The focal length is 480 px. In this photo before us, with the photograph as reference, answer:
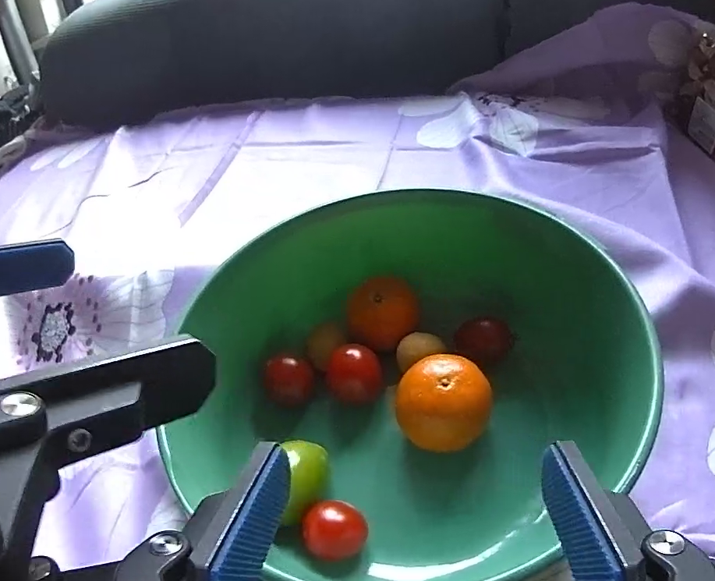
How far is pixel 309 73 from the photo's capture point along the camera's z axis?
0.57 meters

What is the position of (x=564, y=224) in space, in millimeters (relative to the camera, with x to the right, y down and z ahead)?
(97, -32, 213)

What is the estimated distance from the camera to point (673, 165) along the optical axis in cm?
37.7

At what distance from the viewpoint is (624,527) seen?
0.239 ft

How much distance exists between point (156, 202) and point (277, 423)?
0.28 m

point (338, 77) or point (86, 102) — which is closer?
point (338, 77)

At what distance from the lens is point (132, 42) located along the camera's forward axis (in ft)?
1.96

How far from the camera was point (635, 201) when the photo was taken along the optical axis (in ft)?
1.09

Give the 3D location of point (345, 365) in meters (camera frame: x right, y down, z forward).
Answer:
(-0.006, 0.037, 0.240)

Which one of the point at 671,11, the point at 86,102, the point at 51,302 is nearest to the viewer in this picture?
the point at 51,302

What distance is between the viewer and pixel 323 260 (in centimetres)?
26.6

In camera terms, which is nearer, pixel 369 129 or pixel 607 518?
pixel 607 518

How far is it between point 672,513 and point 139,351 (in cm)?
23.3

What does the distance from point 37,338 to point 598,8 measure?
2.147 ft

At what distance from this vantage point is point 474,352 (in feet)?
0.81

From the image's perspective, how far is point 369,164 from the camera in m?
0.42

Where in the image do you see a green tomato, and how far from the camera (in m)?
[307, 469], 0.204 m

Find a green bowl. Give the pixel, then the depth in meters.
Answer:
(578, 273), 0.210 meters

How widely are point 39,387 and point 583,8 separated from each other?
1.962 ft
